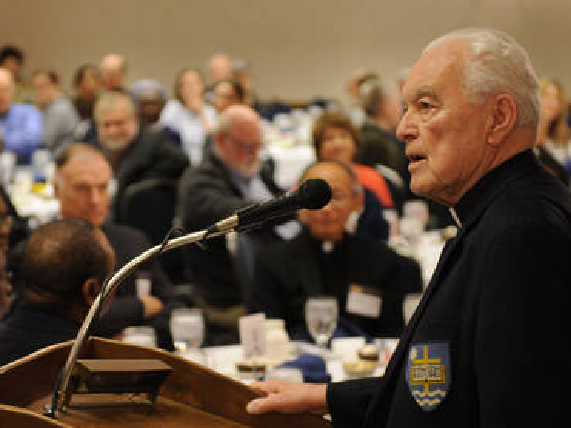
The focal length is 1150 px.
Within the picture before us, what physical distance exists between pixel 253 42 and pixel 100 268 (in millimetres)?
12208

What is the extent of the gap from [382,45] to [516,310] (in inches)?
518

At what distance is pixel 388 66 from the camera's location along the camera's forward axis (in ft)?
47.6

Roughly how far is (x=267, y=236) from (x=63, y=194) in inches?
38.7

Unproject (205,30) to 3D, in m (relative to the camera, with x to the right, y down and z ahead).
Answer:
(-1.02, -2.32, 14.62)

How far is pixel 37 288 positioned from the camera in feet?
8.62

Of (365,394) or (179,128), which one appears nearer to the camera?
(365,394)

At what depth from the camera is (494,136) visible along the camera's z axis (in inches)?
69.7

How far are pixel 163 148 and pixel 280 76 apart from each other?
24.7 feet

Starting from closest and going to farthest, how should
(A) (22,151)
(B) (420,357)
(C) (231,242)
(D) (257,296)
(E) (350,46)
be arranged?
(B) (420,357) < (D) (257,296) < (C) (231,242) < (A) (22,151) < (E) (350,46)

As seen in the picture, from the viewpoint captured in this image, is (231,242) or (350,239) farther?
(231,242)

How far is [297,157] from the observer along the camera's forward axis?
9.65 m

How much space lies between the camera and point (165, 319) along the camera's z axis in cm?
473

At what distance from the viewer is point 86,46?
14.6 m

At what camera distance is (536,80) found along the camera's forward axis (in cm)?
184

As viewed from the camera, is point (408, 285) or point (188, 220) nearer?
point (408, 285)

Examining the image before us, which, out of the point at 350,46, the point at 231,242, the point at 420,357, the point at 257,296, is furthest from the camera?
the point at 350,46

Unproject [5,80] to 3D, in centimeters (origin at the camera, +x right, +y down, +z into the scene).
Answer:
(-247, -118, 1005)

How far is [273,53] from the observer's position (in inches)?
576

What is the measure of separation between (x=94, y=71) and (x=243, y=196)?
5.72m

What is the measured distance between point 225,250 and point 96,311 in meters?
3.76

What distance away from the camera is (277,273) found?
4470 mm

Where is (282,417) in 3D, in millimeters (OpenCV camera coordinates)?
(-5, 359, 2014)
